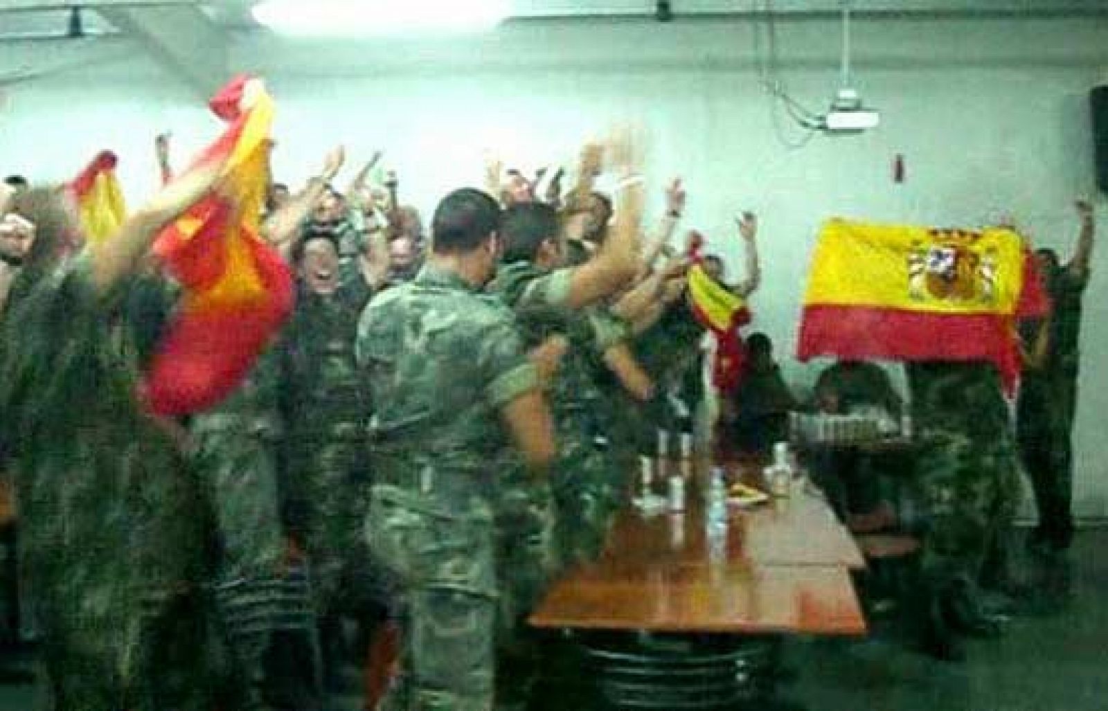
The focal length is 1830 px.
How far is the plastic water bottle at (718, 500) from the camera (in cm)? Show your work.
Edges: (717, 466), (716, 527)
Physical size ≈ 19.4 cm
Size in the image = √((717 - 716)² + (527 - 466)²) = 61 px
Distance from the camera = focal length × physical size / size in the image = 1830 × 19.4 / 61 = 582.0 cm
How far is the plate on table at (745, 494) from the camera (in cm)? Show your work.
Edges: (727, 493), (768, 498)
Physical size ≈ 14.4 cm
Size in the image = √((768 - 727)² + (498 - 493)²) = 41 px
Distance from the camera = focal length × physical size / size in the image = 1830 × 14.4 / 41 = 642.7 cm
